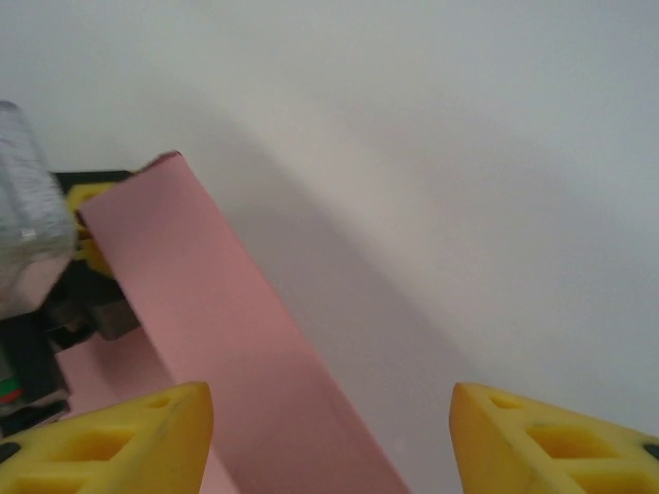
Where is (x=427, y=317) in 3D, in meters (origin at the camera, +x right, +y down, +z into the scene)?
(0.055, 0.040, 0.228)

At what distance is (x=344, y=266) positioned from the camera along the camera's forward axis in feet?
0.779

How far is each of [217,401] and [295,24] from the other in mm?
291

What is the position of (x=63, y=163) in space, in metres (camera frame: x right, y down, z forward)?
(-0.171, -0.053, 0.255)

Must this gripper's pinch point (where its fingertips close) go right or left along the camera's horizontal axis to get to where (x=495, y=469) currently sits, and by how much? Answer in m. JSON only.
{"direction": "right", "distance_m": 0.029}

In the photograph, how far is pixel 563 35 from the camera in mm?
320

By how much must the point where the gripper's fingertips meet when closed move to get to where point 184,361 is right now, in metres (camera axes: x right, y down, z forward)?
(-0.045, -0.001, 0.026)

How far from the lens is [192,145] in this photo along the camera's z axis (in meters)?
0.264

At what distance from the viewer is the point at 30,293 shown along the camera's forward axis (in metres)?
0.116

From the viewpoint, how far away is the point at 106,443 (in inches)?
2.80

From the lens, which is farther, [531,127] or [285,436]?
[531,127]

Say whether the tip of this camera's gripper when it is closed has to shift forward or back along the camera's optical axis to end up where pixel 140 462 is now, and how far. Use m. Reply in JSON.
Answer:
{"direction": "back", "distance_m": 0.034}

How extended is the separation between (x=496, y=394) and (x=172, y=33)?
0.328m

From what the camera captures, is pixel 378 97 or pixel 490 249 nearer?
pixel 490 249

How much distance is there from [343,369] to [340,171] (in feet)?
0.407

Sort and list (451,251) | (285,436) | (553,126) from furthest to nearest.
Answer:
1. (553,126)
2. (451,251)
3. (285,436)

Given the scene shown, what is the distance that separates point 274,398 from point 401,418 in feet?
0.366

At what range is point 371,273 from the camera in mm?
237

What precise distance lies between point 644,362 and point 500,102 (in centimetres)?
19.0

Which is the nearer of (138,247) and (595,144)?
(138,247)

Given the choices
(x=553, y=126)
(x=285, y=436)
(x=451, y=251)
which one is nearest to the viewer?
(x=285, y=436)

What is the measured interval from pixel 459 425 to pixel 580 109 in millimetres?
291

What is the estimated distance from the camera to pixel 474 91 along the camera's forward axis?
0.293m

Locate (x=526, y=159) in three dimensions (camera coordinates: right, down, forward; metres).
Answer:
(0.133, -0.060, 0.273)

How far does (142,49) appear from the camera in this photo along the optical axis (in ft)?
0.963

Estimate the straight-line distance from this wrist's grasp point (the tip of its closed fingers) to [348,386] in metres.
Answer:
0.125

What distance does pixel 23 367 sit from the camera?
12.5 cm
